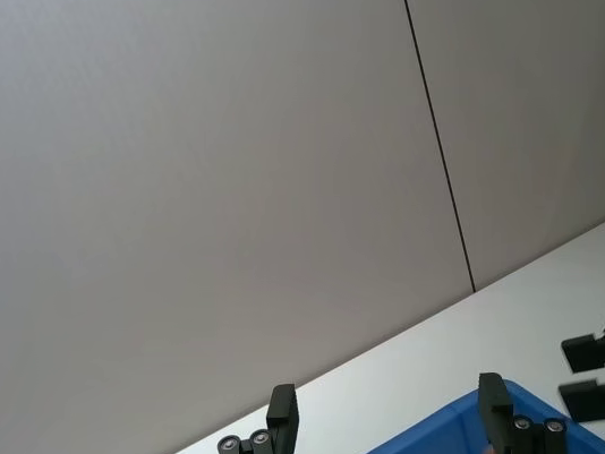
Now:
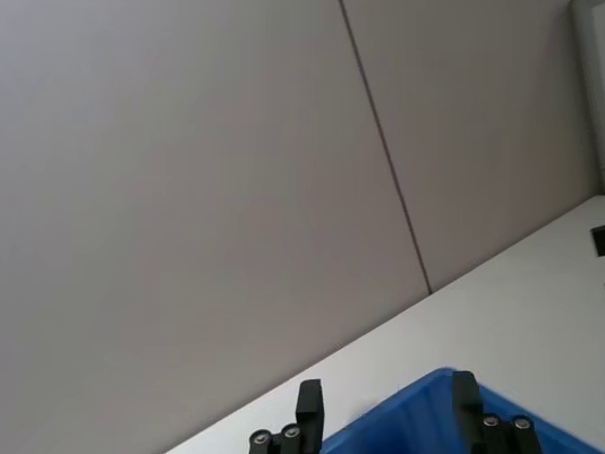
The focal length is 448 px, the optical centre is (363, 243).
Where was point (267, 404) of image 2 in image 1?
hidden
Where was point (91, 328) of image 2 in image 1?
[136, 312]
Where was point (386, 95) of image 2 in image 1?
[442, 83]
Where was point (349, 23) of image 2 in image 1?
[407, 5]
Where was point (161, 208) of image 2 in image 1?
[208, 194]
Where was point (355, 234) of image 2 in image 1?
[401, 228]
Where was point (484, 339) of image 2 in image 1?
[533, 345]
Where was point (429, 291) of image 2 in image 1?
[473, 289]
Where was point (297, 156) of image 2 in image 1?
[346, 145]
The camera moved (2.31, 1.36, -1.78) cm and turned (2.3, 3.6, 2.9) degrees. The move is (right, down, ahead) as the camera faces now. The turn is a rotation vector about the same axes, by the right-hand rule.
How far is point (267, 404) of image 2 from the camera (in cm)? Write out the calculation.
Same point in image 1: hidden, so can't triangulate
Depth by eye ≈ 51.8 cm
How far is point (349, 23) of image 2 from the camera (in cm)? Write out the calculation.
Same point in image 1: (407, 5)
Lens distortion: small
With the camera's turn undone = (407, 5) rotated by (-2.3, -3.6, -2.9) degrees = (367, 27)
Parallax in x = 367 - 349 = 18 px
Pixels from centre = 367 - 363 = 4 px
Depth = (focal length * move right - pixels from centre * move ahead) / parallax = (448 * 2.31 - 4 * (-1.78)) / 18 = (1034.88 - (-7.12)) / 18 = 1042 / 18 = 57.9 cm
